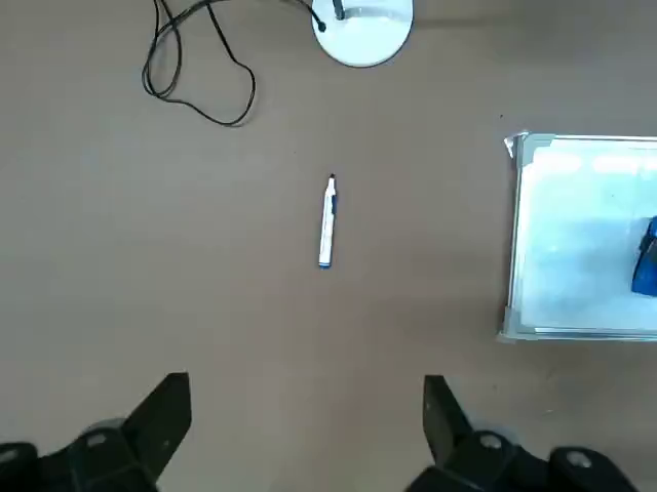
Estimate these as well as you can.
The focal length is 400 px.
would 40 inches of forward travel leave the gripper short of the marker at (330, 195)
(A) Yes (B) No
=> (B)
